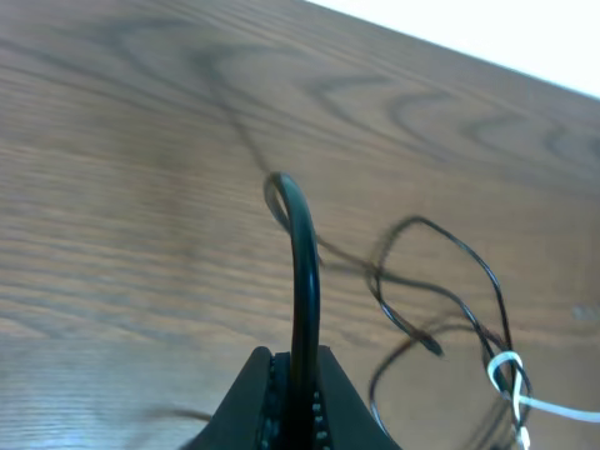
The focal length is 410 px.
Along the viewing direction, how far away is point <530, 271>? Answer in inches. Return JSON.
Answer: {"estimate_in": 18.9}
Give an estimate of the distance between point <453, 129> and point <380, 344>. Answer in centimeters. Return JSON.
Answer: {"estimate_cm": 26.2}
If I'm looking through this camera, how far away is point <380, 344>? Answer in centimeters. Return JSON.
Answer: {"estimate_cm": 39.0}
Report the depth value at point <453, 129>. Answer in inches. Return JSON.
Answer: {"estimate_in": 18.7}
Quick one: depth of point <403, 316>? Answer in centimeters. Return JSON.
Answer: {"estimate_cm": 40.5}
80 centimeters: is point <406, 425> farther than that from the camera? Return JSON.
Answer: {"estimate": false}
